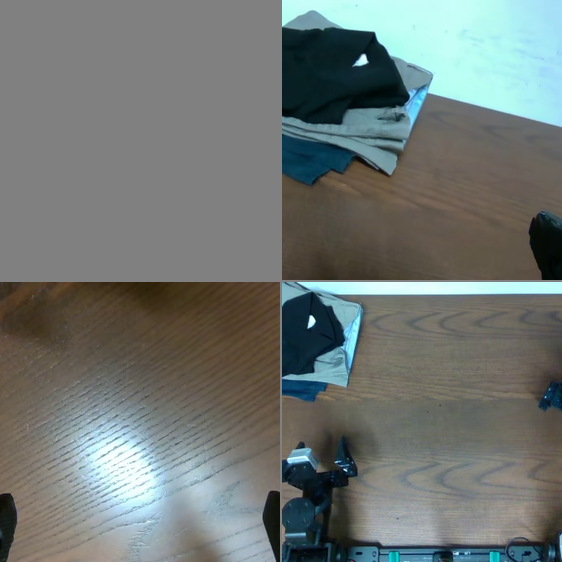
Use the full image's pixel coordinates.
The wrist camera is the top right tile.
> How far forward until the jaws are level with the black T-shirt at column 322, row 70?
28.3 centimetres
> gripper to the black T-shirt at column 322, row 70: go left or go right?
Left
